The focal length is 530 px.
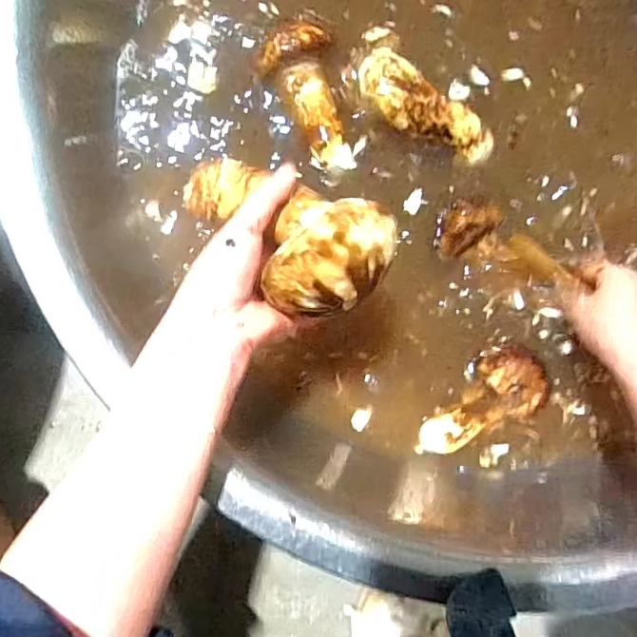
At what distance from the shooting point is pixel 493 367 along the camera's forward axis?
0.470 meters

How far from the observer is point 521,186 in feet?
1.618

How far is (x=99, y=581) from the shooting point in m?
0.259

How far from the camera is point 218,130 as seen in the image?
46.2 centimetres

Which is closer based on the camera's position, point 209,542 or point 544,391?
point 544,391

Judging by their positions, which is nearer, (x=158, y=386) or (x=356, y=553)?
(x=158, y=386)

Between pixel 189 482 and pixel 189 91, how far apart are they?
33.3cm

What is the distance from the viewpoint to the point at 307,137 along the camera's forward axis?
46.6 cm

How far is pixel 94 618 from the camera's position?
0.832 feet

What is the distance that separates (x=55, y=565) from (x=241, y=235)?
0.195 m

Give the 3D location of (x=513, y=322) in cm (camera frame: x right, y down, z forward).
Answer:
(17.8, 0.4, 48.7)

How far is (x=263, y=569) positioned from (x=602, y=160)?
51.0 centimetres

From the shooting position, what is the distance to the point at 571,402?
1.597 feet

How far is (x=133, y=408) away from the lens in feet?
0.954

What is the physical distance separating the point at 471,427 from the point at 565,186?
0.762ft

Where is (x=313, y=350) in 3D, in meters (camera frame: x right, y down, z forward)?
(-0.005, 0.028, 0.471)

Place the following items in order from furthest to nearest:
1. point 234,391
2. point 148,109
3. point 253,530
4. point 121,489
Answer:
point 148,109
point 253,530
point 234,391
point 121,489

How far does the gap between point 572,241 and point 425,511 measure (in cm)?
28.5

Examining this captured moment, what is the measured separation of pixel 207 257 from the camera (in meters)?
0.308

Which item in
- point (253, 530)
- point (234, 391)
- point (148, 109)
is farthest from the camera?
point (148, 109)

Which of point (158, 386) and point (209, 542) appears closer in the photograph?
point (158, 386)

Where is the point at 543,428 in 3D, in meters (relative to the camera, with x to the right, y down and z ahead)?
(0.207, 0.101, 0.492)

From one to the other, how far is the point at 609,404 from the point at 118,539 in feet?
1.386
